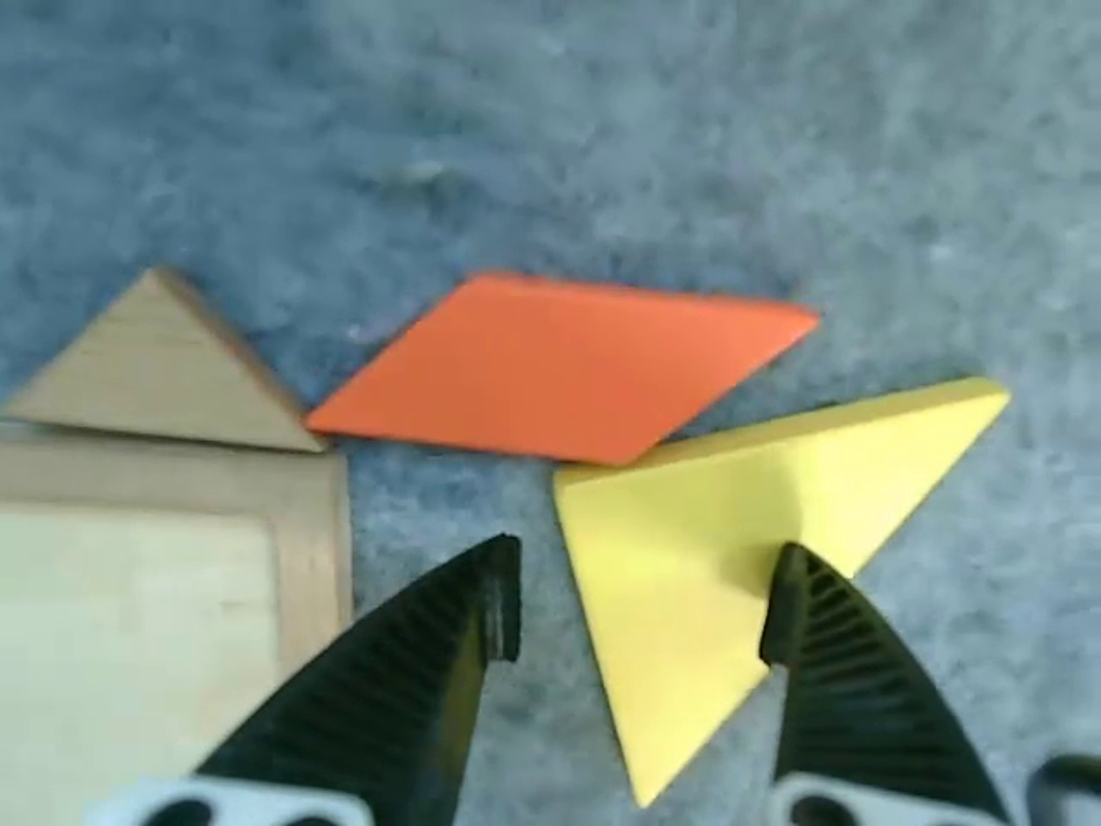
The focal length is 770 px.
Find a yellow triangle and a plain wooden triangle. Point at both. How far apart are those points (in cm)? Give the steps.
Yellow triangle: at (738, 518), depth ~ 11.6 cm
Plain wooden triangle: at (166, 369), depth ~ 10.9 cm
Difference in the image plane ~ 8.5 cm
Depth difference = 11.6 - 10.9 = 0.7 cm
Total distance = sqrt(difference in the image plane**2 + depth difference**2) = sqrt(8.5**2 + 0.7**2) = 8.5 cm
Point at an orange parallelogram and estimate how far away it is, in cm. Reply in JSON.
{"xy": [561, 365], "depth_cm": 10.4}
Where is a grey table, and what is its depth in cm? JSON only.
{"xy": [688, 104], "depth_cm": 9.9}
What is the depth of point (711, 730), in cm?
13.3
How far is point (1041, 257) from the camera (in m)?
0.104
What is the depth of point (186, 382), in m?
0.109
